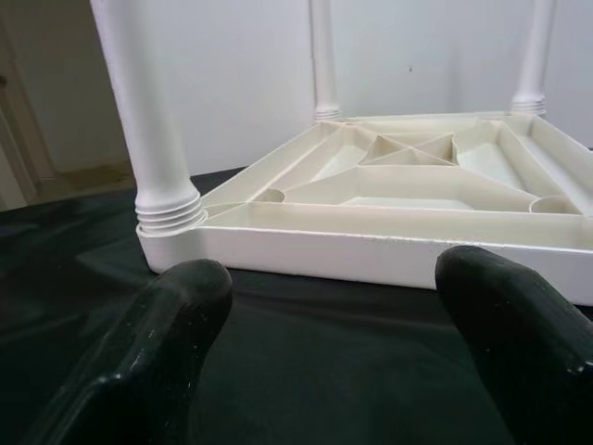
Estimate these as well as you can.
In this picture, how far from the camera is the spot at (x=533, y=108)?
546 mm
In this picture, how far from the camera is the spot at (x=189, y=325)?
74 mm
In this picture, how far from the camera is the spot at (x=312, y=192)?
373 mm
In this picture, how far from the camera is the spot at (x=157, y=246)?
293 mm
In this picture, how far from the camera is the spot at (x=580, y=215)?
256 mm
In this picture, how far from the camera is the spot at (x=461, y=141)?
526 mm
